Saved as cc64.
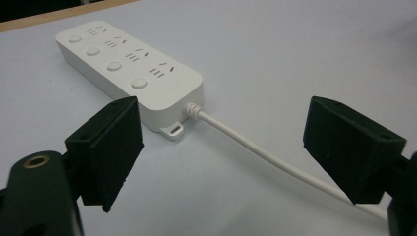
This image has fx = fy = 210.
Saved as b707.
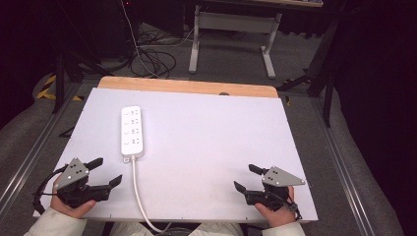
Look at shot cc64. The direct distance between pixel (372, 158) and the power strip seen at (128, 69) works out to 0.217 m.
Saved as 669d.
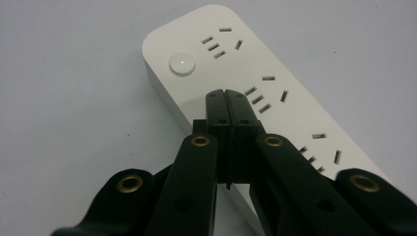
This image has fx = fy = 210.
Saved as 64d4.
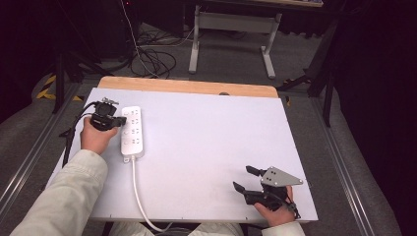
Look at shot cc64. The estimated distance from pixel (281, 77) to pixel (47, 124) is 0.264 m.
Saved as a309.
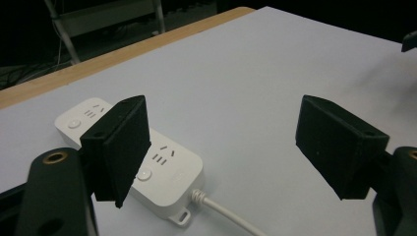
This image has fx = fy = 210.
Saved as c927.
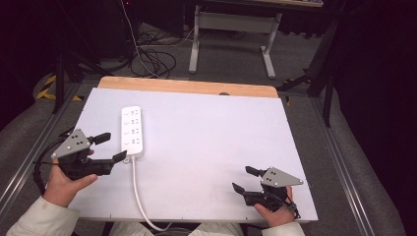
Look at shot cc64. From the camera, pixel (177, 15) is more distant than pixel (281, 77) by 0.112 m.
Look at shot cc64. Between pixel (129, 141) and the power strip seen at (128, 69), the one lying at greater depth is the power strip seen at (128, 69).
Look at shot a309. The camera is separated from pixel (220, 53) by 0.464 m.
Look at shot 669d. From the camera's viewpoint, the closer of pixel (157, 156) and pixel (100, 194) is pixel (100, 194).
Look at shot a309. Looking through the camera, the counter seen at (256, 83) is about 0.387 m away.
